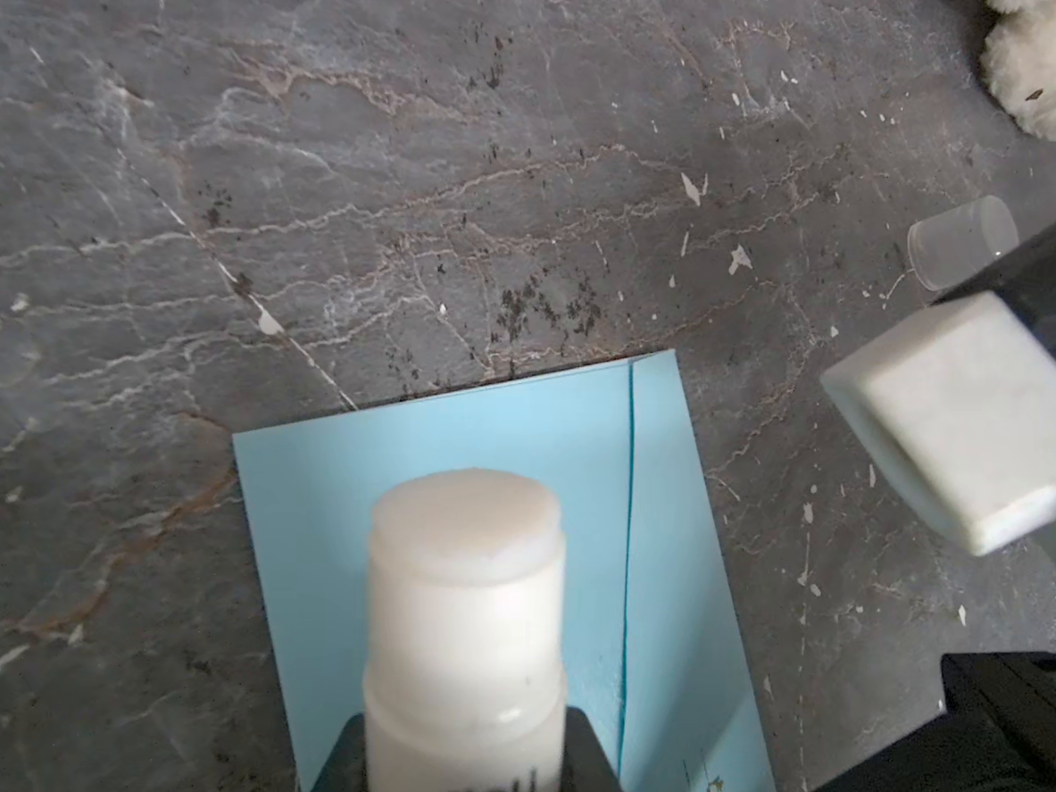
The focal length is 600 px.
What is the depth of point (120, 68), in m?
0.11
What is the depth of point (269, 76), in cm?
11.8
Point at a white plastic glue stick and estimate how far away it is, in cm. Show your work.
Position in the image: (464, 684)
Edge pixels: (366, 723), (563, 723)
Span in pixels = 563 - 366 = 197 px
Actual span ≈ 2.2 cm
Distance = focal length × actual span / span in pixels = 600 × 2.2 / 197 = 6.7 cm
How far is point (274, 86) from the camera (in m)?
0.12
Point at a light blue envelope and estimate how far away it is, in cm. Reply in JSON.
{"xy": [595, 431], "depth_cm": 14.2}
